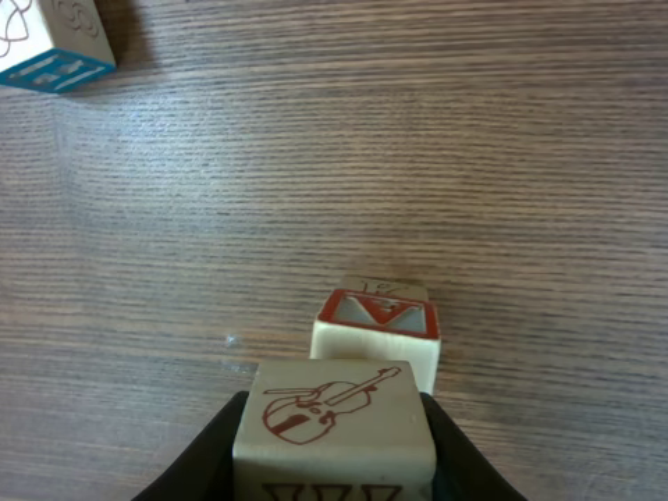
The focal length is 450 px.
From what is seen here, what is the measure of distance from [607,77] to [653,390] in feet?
0.349

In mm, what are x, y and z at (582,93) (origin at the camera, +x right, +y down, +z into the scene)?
(78, -49, 140)

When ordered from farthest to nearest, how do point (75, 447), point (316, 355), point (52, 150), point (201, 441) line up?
point (75, 447) → point (52, 150) → point (316, 355) → point (201, 441)

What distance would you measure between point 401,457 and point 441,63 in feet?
0.401

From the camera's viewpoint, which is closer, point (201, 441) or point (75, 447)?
point (201, 441)

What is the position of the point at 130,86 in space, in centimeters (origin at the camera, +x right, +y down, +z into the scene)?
(-7.5, -6.0, 16.5)

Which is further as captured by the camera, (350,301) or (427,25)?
(427,25)

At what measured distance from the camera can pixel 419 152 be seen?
0.500 ft

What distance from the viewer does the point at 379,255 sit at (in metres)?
0.161

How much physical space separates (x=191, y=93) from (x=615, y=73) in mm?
140

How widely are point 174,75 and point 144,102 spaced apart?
0.61 inches

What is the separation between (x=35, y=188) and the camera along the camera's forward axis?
0.180 metres

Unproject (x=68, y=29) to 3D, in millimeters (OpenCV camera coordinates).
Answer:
(-85, -70, 143)

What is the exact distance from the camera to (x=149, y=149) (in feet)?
0.553

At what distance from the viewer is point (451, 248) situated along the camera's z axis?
0.514ft

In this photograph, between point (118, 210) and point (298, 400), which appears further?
point (118, 210)

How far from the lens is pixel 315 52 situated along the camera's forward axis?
0.498 feet

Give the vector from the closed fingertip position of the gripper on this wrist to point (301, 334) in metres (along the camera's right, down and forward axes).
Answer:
(-0.013, -0.003, 0.078)

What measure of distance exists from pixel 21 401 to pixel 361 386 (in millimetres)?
192

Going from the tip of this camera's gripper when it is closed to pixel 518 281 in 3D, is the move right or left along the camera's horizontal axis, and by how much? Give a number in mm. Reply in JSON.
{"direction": "right", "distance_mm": 63}

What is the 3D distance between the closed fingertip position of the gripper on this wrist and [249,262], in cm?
8.7

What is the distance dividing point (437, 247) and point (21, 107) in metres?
0.168

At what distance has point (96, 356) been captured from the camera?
19.1 cm

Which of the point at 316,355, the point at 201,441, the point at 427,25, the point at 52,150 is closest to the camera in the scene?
the point at 201,441

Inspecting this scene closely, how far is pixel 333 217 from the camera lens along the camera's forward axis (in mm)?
162

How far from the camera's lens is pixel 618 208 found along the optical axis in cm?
14.5

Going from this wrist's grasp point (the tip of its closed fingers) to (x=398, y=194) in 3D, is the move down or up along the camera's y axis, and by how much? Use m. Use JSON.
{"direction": "up", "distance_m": 0.054}
